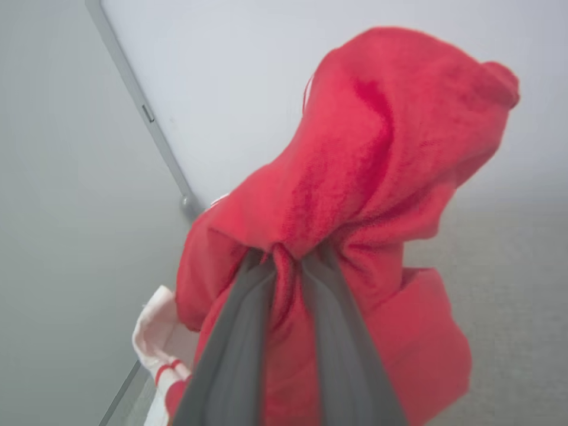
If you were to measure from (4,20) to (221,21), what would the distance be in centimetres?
28.9

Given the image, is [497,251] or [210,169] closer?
[497,251]

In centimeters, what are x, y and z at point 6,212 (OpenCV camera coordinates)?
(-36.9, 0.0, 39.5)

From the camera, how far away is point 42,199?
431mm

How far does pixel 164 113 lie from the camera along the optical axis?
63.6cm

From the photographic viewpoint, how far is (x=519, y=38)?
0.348 metres

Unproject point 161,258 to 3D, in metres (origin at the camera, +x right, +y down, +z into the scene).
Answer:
(-0.261, 0.096, 0.641)

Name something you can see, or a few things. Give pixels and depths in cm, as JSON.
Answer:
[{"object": "thin metal strip", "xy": [146, 112], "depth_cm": 57.3}]

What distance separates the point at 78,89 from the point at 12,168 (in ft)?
0.505

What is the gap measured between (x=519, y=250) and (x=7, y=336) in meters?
0.653

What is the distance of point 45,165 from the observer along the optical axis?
1.412 ft

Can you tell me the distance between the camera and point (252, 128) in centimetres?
59.3

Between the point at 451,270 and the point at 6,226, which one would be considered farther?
the point at 6,226

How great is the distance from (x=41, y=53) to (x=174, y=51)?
20.7 cm

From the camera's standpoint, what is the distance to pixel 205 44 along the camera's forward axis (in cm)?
51.0

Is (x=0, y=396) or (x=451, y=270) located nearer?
(x=451, y=270)

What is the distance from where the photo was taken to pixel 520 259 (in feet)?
0.908

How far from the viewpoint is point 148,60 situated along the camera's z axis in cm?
57.1
